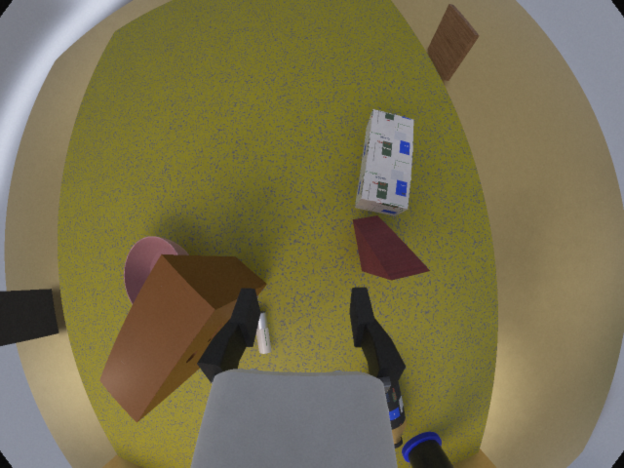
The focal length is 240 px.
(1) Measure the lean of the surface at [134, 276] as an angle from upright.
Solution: About 7 deg
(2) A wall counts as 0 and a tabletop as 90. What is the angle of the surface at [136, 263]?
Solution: About 9 deg
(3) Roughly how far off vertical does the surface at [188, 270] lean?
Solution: About 0 deg
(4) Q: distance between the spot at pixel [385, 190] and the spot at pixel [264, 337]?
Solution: About 12 inches
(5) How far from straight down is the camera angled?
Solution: About 6 deg
